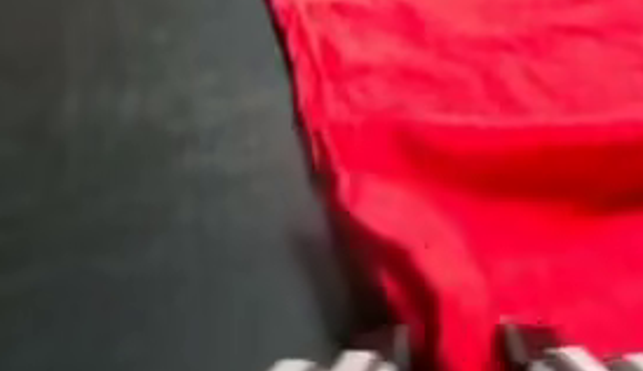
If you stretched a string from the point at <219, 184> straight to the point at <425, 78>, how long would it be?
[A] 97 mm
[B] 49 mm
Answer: [A] 97 mm
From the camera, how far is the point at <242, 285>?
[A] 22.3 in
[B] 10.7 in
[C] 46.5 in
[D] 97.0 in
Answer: [B] 10.7 in
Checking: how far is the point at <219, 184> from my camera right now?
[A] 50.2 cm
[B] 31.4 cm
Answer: [B] 31.4 cm
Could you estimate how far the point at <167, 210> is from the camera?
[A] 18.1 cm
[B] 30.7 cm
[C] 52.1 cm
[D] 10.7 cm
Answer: [B] 30.7 cm
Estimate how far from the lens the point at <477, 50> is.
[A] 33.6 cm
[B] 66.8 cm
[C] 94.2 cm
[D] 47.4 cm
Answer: [A] 33.6 cm
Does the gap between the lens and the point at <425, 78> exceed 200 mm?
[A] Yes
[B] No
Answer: [A] Yes
